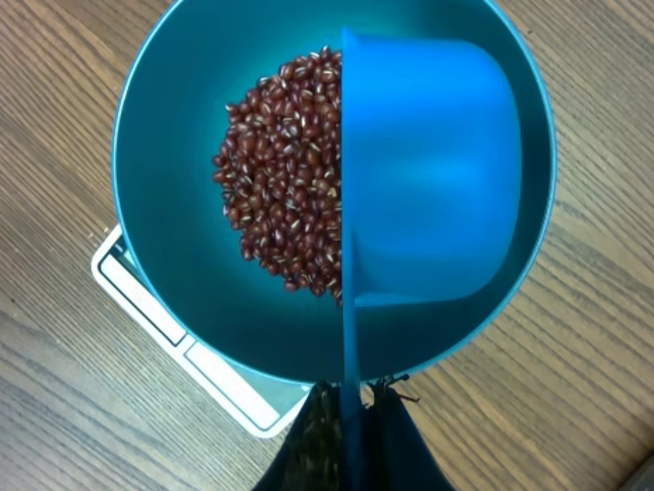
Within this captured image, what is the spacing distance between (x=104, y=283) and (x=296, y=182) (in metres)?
0.146

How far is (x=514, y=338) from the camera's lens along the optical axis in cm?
26.3

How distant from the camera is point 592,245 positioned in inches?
9.92

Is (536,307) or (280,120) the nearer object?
(280,120)

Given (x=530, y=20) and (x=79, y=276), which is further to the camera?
(x=79, y=276)

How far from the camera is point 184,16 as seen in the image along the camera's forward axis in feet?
0.590

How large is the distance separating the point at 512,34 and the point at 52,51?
0.910 feet

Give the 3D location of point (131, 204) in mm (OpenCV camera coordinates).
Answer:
(-78, -16, 190)

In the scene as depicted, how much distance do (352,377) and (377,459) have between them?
2.0cm

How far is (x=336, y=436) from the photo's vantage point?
69 millimetres

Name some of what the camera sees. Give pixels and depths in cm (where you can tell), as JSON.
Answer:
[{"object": "beans", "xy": [279, 175], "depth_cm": 22.1}, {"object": "scoop", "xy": [435, 175]}, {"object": "bowl", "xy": [162, 159], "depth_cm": 20.7}]

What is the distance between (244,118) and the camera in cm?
23.0

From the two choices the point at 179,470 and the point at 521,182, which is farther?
the point at 179,470

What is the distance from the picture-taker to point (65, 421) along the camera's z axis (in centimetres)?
31.4

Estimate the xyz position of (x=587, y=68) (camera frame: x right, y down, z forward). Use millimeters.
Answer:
(148, -101, 245)

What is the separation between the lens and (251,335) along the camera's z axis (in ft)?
0.659

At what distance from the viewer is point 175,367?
0.981 feet

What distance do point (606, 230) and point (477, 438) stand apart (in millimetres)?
147
